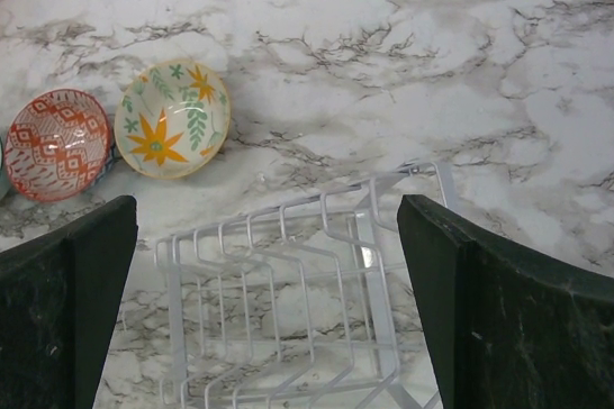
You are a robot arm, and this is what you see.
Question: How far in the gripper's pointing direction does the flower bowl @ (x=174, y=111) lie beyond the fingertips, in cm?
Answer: About 25.8 cm.

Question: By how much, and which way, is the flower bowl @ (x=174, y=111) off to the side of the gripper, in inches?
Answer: Left by 4.4 in.

